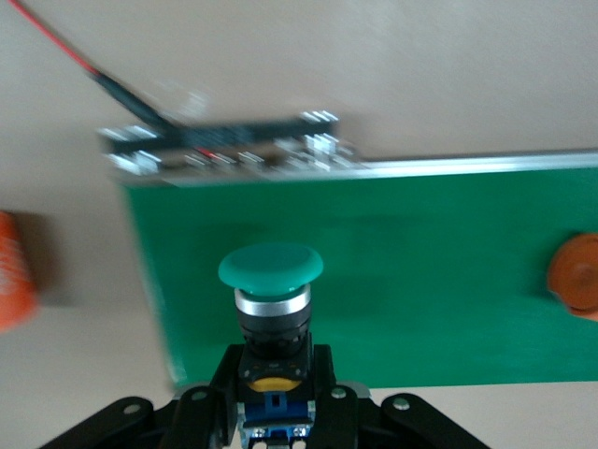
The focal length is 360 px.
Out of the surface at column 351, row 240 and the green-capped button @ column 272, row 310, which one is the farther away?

The surface at column 351, row 240

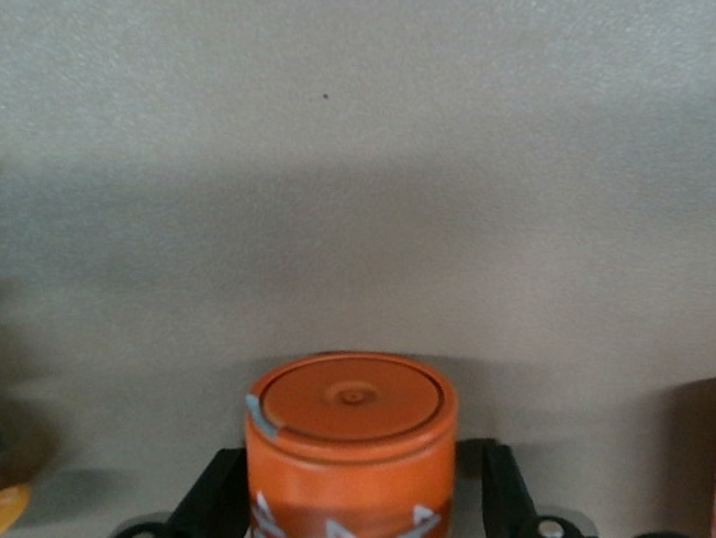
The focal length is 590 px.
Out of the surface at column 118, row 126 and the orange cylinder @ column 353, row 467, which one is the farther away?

The surface at column 118, row 126

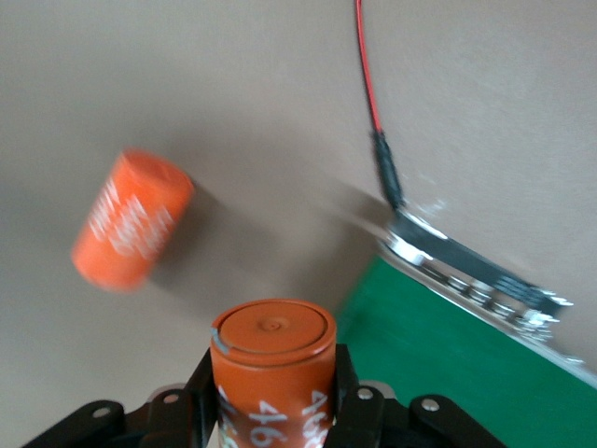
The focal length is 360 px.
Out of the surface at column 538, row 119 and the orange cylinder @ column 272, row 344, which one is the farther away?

The surface at column 538, row 119

